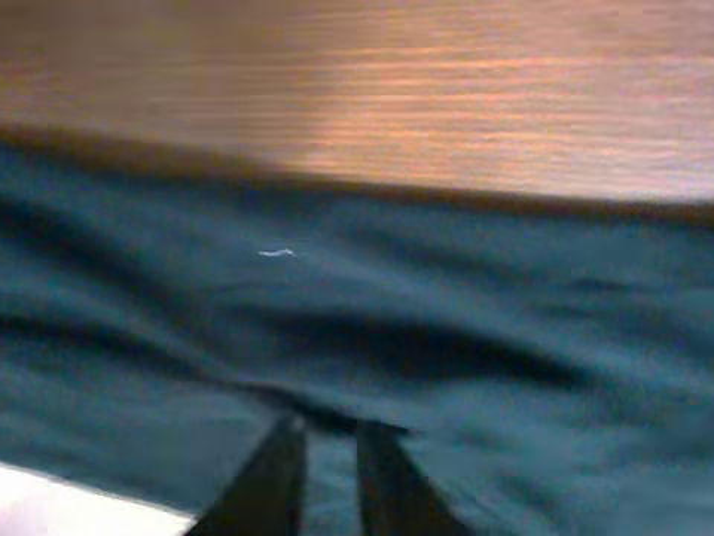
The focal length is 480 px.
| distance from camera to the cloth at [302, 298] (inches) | 6 |
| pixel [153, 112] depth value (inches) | 6 |
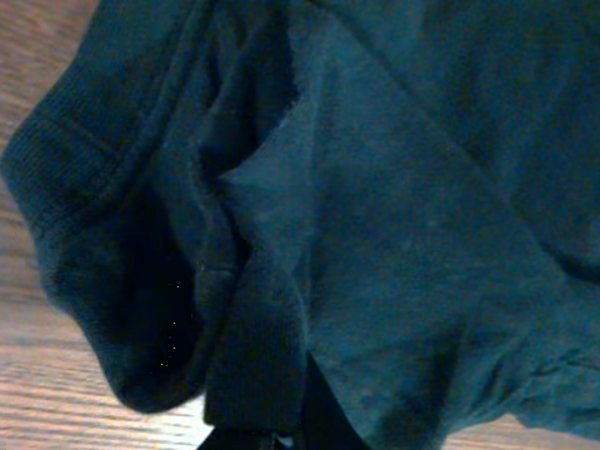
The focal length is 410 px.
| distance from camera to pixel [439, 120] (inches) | 5 |
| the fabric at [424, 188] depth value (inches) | 5 |
